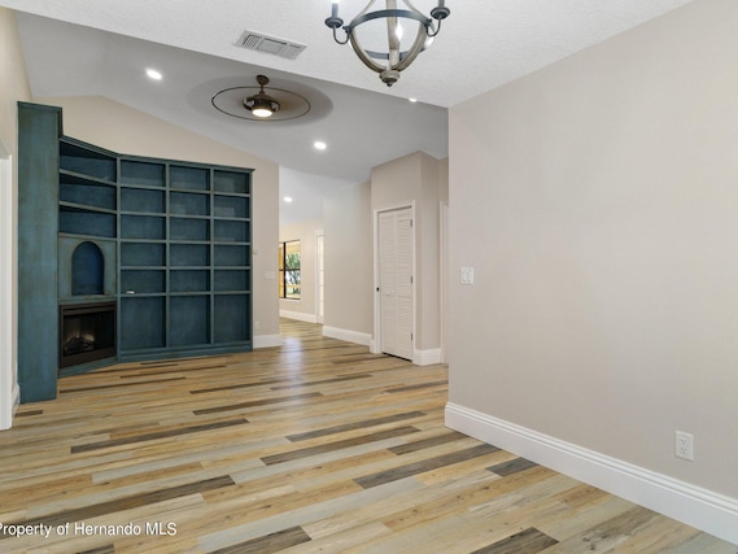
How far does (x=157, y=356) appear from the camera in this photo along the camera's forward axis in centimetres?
624

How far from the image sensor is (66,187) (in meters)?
5.77

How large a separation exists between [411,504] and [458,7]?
243 cm

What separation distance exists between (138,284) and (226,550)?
5192 mm

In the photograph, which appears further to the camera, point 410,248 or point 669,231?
point 410,248

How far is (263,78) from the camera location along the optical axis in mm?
4647

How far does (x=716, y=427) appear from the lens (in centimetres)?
220

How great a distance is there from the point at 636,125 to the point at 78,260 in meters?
6.03

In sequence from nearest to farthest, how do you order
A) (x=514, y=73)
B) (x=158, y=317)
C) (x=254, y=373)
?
(x=514, y=73) < (x=254, y=373) < (x=158, y=317)

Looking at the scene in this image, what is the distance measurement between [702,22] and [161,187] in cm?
601

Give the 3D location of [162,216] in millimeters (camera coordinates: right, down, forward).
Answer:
(-2828, -835, 6384)

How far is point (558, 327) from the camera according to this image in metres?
2.87

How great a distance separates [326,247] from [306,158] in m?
2.16

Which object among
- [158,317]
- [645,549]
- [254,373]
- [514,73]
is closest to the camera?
[645,549]

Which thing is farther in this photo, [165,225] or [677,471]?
[165,225]

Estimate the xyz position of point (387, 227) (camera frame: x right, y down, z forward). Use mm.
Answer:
(252, -700, 6710)

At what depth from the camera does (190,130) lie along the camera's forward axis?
265 inches

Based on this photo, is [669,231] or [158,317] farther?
[158,317]

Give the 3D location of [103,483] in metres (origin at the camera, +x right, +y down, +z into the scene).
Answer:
(-1.47, 1.14, 2.57)

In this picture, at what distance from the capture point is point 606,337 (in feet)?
8.63

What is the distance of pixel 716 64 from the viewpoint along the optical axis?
219 cm

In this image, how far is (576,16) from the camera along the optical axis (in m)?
2.36

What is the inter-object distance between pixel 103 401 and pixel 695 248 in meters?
4.56
